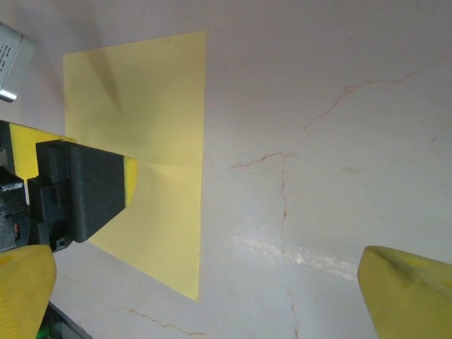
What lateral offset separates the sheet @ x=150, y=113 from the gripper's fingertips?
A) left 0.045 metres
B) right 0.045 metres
A
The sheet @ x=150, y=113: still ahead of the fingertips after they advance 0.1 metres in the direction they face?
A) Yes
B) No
A
